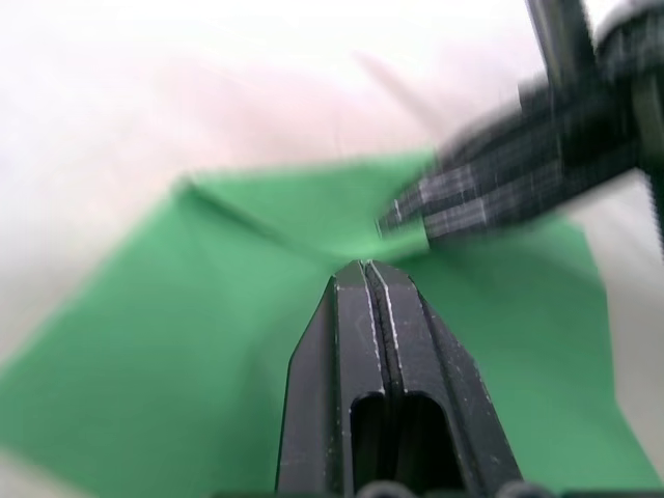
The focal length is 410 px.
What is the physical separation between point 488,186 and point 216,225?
0.075 metres

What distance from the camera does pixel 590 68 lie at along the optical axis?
0.351ft

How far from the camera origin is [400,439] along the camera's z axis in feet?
0.199

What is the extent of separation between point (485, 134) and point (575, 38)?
3.5 centimetres

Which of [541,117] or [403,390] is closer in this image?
[403,390]

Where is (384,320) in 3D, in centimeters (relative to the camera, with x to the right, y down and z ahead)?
(0.9, 1.2, 6.7)

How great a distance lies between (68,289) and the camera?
0.088 metres

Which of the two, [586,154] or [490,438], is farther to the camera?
[586,154]

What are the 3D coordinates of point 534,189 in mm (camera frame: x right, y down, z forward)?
(56, -16, 113)

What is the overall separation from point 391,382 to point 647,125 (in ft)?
0.319

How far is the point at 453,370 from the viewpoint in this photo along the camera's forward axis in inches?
2.43

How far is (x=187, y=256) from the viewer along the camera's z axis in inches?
3.89

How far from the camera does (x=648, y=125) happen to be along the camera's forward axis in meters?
0.102

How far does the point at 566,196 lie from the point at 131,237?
115mm

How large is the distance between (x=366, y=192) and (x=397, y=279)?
2.47 inches

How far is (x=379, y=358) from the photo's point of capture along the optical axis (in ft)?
0.203

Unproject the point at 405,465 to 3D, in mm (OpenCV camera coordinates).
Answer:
(11, 33, 61)

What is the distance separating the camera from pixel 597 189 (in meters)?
0.112

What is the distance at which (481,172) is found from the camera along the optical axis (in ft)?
0.370

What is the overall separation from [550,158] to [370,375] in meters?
0.086

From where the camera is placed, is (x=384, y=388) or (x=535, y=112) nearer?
(x=384, y=388)
